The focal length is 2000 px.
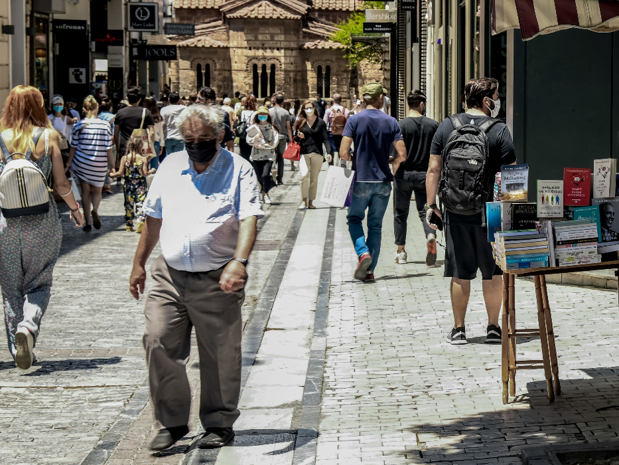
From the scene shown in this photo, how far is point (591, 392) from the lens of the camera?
449 inches

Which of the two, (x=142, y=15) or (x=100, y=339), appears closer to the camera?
(x=100, y=339)

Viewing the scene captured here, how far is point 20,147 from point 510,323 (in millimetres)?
3863

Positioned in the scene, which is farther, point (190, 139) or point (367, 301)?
point (367, 301)

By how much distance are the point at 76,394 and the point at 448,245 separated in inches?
123

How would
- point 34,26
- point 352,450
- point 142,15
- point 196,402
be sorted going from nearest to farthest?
point 352,450 → point 196,402 → point 34,26 → point 142,15

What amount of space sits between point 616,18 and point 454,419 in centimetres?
266

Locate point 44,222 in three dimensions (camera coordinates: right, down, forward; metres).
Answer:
(-1.82, -0.07, 13.67)

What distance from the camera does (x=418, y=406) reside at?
1120 cm

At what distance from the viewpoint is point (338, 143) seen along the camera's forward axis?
150 feet

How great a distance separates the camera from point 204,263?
992cm

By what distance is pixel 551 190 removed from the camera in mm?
10524

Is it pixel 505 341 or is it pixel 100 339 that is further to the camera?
pixel 100 339

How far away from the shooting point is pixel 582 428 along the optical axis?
32.9 ft

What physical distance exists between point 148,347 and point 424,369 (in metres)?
3.28

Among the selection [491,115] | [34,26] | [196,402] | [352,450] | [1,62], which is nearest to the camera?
[352,450]

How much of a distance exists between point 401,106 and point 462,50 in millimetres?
32089

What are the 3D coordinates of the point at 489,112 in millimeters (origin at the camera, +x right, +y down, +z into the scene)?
(1274, -848, 14149)

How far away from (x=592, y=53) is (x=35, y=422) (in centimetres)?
895

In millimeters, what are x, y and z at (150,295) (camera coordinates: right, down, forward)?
(-806, 319, 10148)

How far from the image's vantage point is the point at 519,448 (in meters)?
9.51

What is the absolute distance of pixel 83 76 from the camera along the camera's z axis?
70118mm

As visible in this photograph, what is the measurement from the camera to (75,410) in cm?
1175
